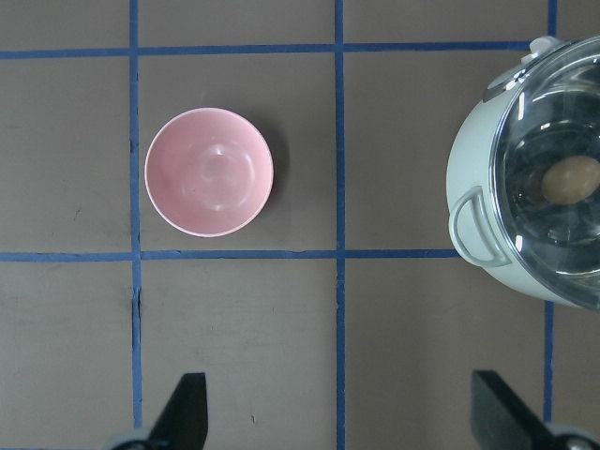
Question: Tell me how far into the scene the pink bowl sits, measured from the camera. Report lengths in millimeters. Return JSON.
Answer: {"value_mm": 502}

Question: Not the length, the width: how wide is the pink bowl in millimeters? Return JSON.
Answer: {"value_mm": 134}

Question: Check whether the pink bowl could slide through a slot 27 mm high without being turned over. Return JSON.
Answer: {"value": false}

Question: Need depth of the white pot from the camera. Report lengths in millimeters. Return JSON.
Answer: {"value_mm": 392}

